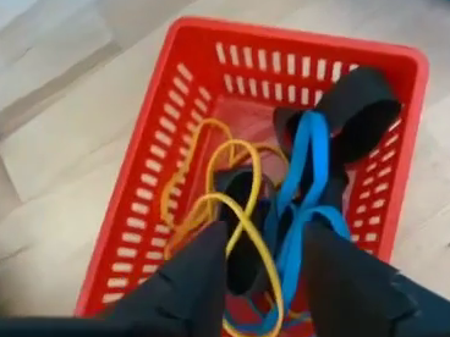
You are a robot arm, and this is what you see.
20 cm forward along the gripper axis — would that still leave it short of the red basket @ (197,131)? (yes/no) No
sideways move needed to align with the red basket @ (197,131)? It's 3 cm to the left.
